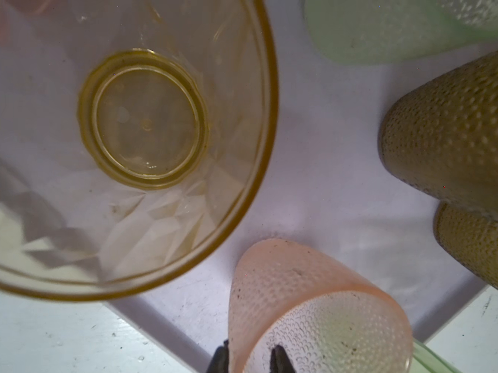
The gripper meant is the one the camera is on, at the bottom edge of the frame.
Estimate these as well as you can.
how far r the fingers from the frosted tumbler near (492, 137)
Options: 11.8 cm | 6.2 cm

11.8 cm

